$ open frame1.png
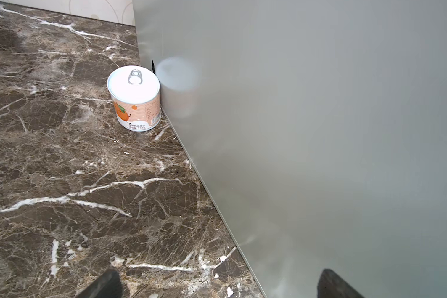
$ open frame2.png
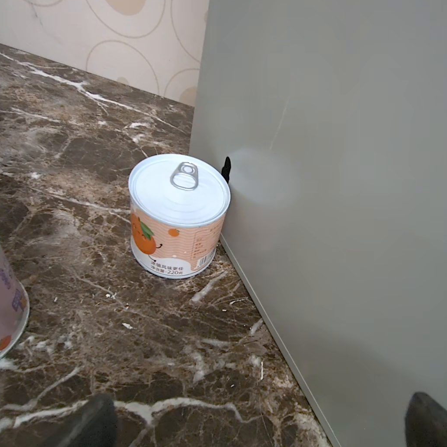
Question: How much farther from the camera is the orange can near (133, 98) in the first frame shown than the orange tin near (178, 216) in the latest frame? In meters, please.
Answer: 0.090 m.

